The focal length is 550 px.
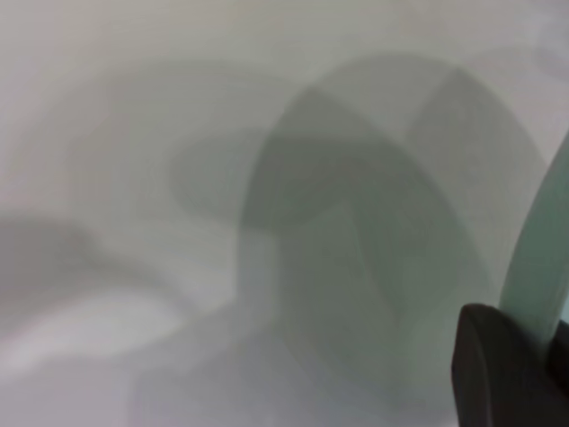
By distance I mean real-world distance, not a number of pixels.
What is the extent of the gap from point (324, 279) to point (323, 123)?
0.053 meters

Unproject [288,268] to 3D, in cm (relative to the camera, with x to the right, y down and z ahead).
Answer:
(0.1, 1.8, 17.7)

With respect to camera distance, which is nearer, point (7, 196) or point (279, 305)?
point (7, 196)

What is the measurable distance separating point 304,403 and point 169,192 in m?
0.080

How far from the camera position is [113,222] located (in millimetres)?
148

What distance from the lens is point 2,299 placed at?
0.132 meters

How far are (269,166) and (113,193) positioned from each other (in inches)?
1.97

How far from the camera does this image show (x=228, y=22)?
171 mm

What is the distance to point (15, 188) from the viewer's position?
0.445 ft

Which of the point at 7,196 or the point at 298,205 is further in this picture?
the point at 298,205

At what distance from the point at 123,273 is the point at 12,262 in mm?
27

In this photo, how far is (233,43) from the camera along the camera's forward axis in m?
0.172

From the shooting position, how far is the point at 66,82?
144 millimetres

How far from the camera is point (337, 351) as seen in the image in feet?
0.612

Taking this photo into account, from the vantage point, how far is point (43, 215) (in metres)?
0.139

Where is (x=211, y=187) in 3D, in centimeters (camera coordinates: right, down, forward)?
(-2.2, -0.8, 16.5)

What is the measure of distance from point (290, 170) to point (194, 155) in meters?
0.034

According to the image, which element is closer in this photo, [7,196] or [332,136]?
[7,196]

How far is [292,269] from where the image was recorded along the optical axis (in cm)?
17.9

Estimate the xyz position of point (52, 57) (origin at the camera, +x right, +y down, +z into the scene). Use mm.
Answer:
(-59, -40, 143)
